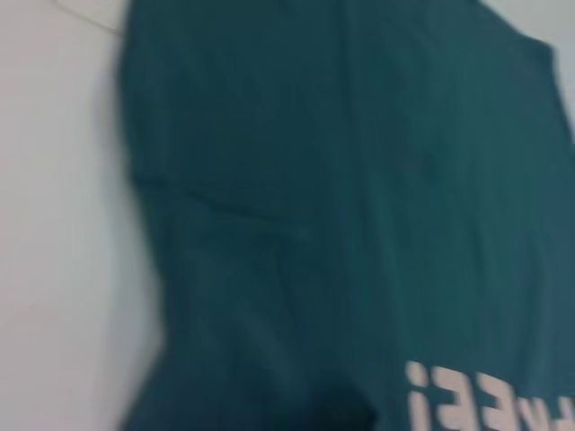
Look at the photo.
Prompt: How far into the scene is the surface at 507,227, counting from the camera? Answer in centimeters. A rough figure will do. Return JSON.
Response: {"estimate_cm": 44}

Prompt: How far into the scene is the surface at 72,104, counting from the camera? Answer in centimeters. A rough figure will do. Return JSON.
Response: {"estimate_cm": 24}

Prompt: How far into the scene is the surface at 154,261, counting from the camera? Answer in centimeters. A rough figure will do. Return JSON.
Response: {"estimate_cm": 23}

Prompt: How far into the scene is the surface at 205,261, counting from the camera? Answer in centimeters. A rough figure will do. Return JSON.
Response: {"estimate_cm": 23}

